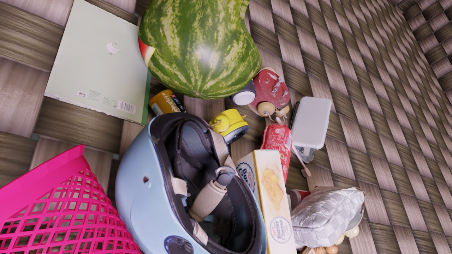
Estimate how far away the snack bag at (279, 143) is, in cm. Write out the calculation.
Edge pixels: (272, 124), (285, 182)
Actual size ≈ 14.0 cm
Apparent size = sqrt((285 - 272)^2 + (182 - 124)^2) = 59 px
Focal length ≈ 320 px
Depth = focal length * actual size / apparent size = 320 * 14.0 / 59 = 75.9 cm
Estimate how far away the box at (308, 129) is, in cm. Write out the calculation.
Edge pixels: (317, 97), (305, 163)
Actual size ≈ 18.7 cm
Apparent size = sqrt((317 - 305)^2 + (163 - 97)^2) = 67 px
Depth = focal length * actual size / apparent size = 320 * 18.7 / 67 = 89.3 cm
